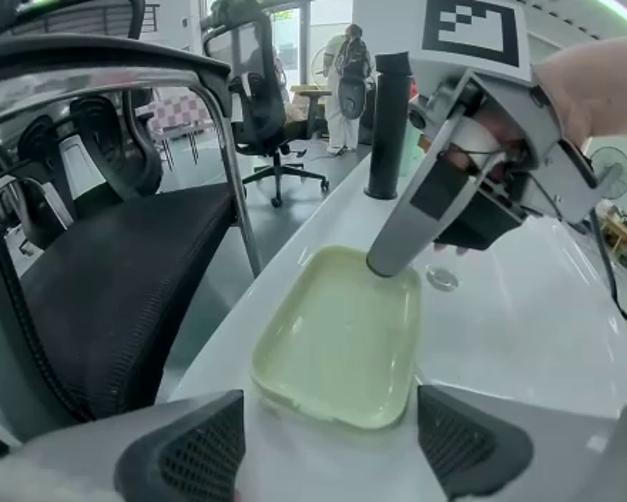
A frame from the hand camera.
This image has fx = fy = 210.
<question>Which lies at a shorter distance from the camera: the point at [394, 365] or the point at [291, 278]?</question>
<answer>Weighing the point at [394, 365] against the point at [291, 278] for camera distance, the nearer is the point at [394, 365].</answer>
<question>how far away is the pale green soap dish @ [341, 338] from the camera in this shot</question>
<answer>From the viewpoint of this photo, the pale green soap dish @ [341, 338] is 124 mm away.</answer>
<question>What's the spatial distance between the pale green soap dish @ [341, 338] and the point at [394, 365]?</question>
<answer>The distance of the pale green soap dish @ [341, 338] from the point at [394, 365] is about 36 mm.</answer>
